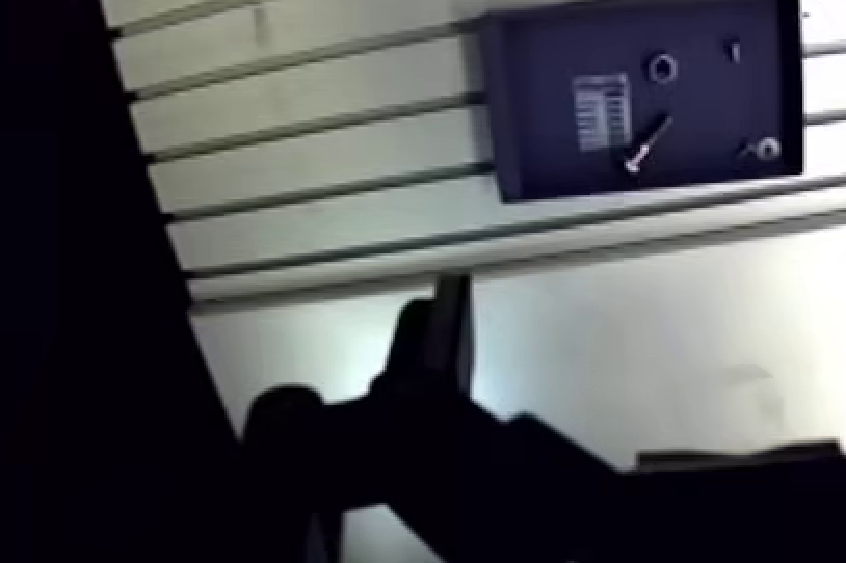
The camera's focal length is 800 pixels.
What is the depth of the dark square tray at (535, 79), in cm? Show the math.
True size ~ 21.3 cm
Edges: (486, 108), (800, 77)
Size in pixels = sqrt((800 - 486)**2 + (108 - 77)**2) = 316 px
Depth = focal length * true size / size in pixels = 800 * 21.3 / 316 = 53.9 cm
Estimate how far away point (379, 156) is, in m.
0.56
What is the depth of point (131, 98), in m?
0.55
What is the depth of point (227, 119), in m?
0.55
